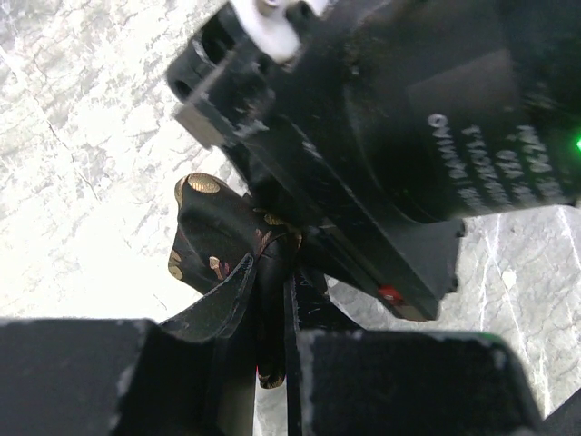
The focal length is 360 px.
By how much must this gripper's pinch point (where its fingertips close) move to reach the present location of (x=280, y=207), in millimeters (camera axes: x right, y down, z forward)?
(3, -22, -20)

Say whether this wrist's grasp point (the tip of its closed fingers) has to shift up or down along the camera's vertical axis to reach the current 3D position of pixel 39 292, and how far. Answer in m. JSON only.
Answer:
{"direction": "down", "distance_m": 0.021}

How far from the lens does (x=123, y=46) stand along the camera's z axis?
21.7cm

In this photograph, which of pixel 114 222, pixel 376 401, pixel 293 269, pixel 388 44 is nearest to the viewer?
pixel 376 401

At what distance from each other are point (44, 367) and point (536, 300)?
249mm

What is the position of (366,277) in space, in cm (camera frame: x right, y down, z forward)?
(2.2, 1.6, 10.1)

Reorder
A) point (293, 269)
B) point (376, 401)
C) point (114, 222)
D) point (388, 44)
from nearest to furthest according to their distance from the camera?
point (376, 401)
point (388, 44)
point (293, 269)
point (114, 222)

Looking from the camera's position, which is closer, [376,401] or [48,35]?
[376,401]

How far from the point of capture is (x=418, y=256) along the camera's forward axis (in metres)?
0.09

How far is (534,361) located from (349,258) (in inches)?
7.08

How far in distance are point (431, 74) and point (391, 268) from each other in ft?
0.15

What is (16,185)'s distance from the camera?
19.9 cm

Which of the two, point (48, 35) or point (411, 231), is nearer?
point (411, 231)

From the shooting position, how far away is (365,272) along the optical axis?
0.10 m

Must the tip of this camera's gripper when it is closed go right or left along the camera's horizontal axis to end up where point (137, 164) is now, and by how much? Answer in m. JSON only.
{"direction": "left", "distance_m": 0.082}

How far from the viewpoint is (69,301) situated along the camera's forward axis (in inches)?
7.53

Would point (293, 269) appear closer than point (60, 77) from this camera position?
Yes

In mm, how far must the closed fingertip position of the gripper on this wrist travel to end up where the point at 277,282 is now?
30

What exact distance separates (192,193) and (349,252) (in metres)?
0.07

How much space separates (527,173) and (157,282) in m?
0.18

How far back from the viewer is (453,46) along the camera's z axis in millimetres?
60

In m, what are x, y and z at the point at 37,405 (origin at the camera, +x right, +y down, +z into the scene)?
(-0.021, 0.016, 0.030)

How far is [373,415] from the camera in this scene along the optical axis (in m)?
0.03

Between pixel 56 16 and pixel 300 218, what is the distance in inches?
8.34

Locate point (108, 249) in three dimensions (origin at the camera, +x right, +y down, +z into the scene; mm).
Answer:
(-101, 16, 197)

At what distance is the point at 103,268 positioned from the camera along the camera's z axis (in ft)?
0.64

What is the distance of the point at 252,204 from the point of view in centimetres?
13.1
